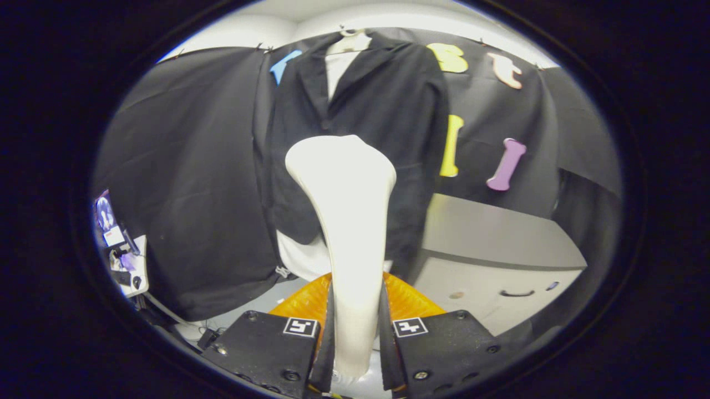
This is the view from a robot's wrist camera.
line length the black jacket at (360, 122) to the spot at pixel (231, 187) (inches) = 35.1
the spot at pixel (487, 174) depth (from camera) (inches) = 26.7
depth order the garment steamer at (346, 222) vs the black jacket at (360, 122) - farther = black jacket
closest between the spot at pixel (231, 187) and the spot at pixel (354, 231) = spot at pixel (354, 231)
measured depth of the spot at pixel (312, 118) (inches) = 12.4
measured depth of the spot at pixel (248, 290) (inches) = 39.2
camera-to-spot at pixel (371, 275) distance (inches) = 4.3
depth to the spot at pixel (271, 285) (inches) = 45.8
